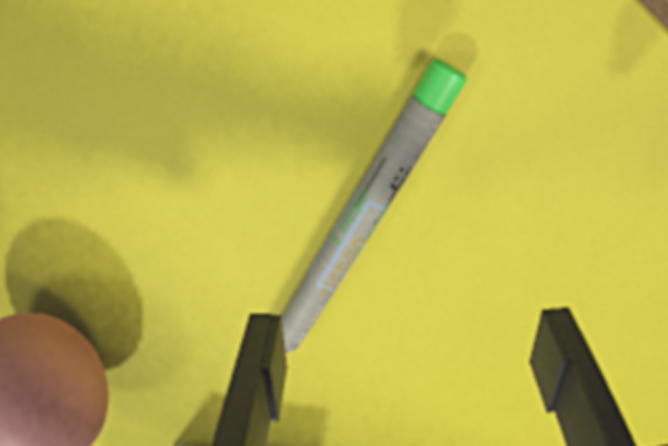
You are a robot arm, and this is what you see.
Please find the distance between the ball and the gripper's fingertips. A rough figure will do.
around 14 cm
The marker: offset from the fingertips, in the hand frame? A rough figure will do.
left: 1 cm, up: 1 cm, forward: 5 cm
Still short of pixel <273, 286> after the jaws advance 3 cm straight ahead?
yes
how far is the hand from pixel <59, 199> at the finger tips
A rough figure will do.
around 14 cm
How far must the arm move sideways so the gripper is aligned with pixel <273, 286>? A rough figure will do.
left: 4 cm
